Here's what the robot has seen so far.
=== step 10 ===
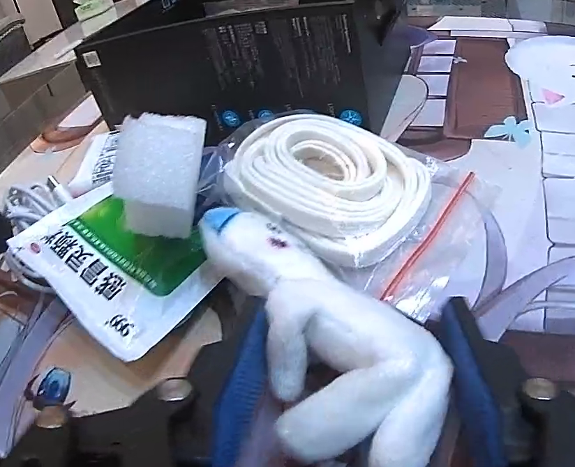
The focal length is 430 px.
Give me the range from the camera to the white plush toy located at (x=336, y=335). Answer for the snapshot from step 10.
10.3 cm
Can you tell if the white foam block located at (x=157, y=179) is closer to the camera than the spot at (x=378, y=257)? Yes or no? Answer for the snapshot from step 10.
Yes
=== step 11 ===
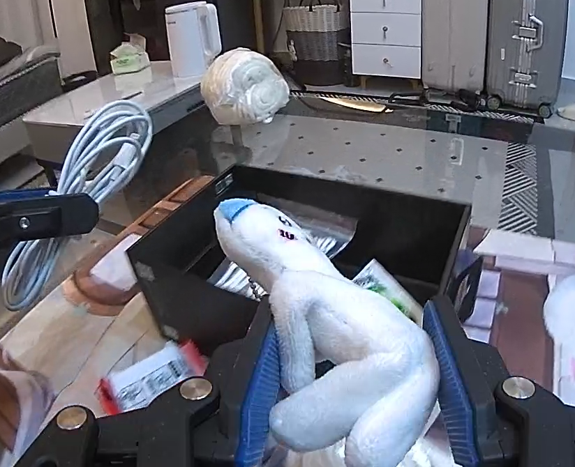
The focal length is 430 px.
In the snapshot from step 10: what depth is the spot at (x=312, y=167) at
17.8 cm
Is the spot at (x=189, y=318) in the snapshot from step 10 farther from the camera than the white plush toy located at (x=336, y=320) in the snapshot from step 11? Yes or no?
Yes
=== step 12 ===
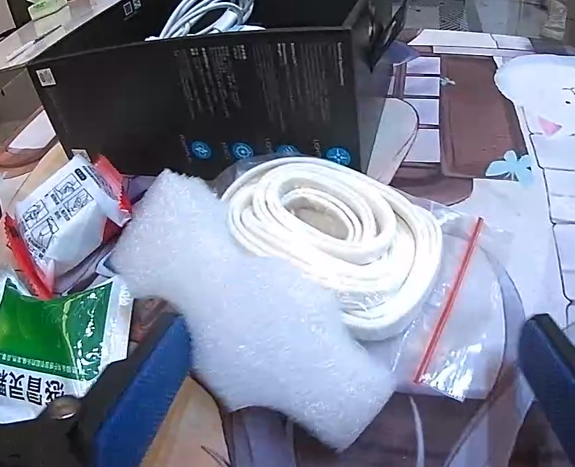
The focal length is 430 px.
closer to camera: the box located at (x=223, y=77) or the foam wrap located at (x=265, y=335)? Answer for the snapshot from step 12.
The foam wrap
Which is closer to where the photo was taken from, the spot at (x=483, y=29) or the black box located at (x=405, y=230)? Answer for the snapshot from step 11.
The black box located at (x=405, y=230)
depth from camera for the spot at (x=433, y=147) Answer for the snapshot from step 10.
19.1 cm
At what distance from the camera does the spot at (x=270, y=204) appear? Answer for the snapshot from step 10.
16.0 cm
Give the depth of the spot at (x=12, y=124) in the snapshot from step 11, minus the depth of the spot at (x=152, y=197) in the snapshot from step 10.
145.9 cm
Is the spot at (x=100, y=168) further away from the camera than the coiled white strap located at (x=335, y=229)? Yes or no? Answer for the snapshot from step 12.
Yes
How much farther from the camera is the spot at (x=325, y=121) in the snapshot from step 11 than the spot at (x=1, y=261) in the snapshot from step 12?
39.3 cm
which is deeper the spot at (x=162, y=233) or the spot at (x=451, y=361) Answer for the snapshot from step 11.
The spot at (x=162, y=233)
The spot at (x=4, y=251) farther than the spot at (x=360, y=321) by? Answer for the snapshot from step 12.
7.5 cm
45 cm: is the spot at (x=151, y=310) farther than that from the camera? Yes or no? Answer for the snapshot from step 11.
No
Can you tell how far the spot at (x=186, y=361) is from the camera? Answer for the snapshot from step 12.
11.4 cm
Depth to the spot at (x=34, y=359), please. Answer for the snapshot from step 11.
27.2 cm
